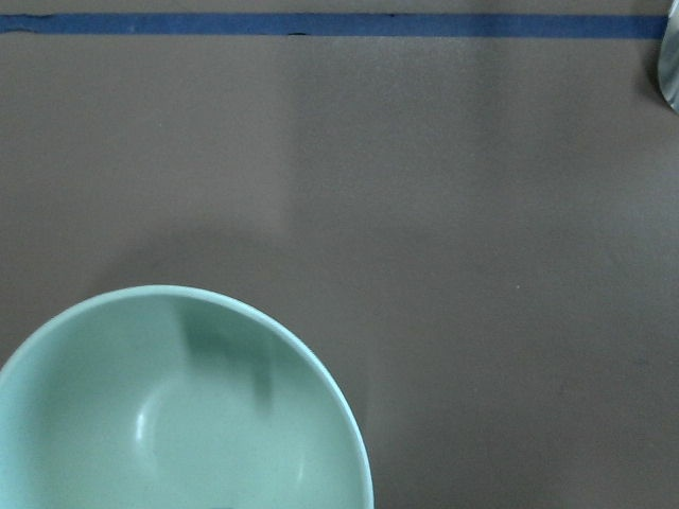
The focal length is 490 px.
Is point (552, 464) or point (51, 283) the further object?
point (51, 283)

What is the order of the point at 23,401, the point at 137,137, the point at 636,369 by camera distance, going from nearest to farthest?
the point at 23,401
the point at 636,369
the point at 137,137

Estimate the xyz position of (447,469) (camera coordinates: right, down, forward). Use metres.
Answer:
(0.044, 0.090, 0.203)

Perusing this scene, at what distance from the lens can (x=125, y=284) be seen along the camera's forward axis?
218mm

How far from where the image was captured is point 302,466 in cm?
19.6

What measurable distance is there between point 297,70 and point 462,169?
0.273ft

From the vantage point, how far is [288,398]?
0.644 feet

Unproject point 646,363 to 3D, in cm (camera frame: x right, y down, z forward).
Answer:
(12.3, 4.5, 19.8)

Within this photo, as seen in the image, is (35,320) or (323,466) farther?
(35,320)

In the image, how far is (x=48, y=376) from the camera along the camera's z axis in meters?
0.177

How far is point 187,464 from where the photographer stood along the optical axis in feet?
0.669

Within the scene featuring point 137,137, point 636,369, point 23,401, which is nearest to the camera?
point 23,401

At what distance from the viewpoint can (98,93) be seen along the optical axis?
222 mm

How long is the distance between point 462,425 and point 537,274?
0.070 m

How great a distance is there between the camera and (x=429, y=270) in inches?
8.12

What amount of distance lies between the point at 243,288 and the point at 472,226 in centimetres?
10.1

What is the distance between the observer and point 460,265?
0.673 feet

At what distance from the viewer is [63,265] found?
0.220 metres

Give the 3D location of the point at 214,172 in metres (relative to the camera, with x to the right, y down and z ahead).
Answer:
(-0.055, -0.036, 0.216)

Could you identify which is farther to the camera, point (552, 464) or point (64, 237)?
point (64, 237)

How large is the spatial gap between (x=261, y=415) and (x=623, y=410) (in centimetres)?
14.7

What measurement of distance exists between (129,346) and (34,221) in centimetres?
8.3

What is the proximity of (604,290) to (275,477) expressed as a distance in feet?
0.507
